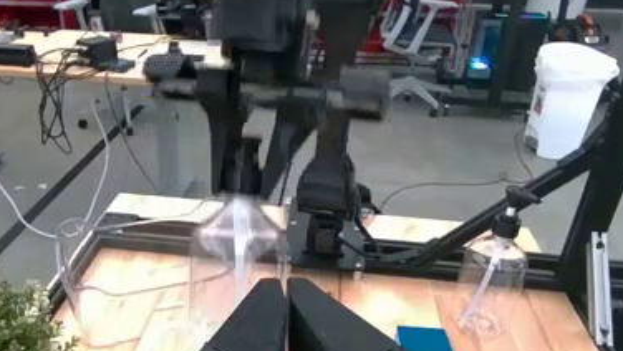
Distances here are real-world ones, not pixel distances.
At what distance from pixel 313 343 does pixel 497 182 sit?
10.441ft

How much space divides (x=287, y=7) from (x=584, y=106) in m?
3.319

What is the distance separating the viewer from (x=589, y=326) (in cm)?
76.4

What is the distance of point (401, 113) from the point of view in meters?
4.050

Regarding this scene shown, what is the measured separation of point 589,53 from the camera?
3.343m

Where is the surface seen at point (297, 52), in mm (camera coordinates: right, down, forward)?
(-11, -86, 384)

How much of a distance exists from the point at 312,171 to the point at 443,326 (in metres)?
0.277

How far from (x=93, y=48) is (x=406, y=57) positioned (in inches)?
104.09

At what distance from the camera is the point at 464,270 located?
29.76 inches

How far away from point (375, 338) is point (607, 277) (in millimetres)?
804

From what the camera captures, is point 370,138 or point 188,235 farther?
point 370,138

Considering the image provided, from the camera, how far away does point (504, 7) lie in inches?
153.01

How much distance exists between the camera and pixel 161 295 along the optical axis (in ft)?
2.432

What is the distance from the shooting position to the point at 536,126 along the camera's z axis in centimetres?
346.7

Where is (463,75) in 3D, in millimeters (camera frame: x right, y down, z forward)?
(1057, -705, 4051)

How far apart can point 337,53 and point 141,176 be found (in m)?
2.440

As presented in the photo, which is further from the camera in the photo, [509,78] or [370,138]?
[509,78]

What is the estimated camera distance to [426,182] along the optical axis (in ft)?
9.981

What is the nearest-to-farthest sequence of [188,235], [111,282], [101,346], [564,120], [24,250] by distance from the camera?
[101,346] < [111,282] < [188,235] < [24,250] < [564,120]

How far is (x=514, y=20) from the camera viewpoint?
12.555ft

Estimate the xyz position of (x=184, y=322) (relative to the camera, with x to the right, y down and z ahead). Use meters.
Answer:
(-0.172, 0.198, 0.700)

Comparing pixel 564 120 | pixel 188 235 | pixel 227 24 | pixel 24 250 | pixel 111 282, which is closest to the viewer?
pixel 227 24

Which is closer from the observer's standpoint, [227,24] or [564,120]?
[227,24]
